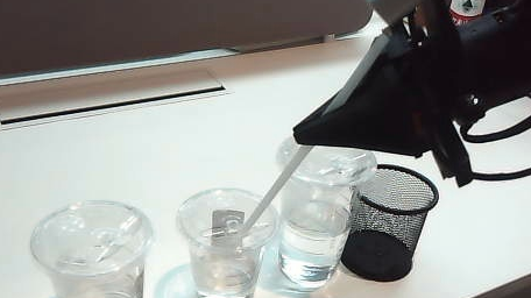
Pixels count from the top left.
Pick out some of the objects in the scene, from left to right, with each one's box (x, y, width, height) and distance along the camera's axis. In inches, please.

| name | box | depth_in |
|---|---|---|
| clear plastic cup | [277, 137, 99, 154] | 19.4 |
| black mesh pen holder | [341, 164, 98, 118] | 21.2 |

